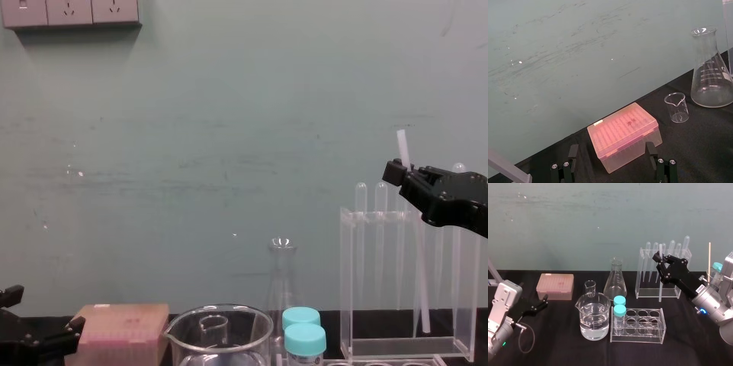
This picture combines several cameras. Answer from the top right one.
How wide is the pink box at 623,134 where the fingers would close on it?
Answer: The estimated width of the pink box at 623,134 is 113 mm.
Depth reading at the pink box at 623,134?
Answer: Along the camera's viewing axis, the pink box at 623,134 is 290 mm out.
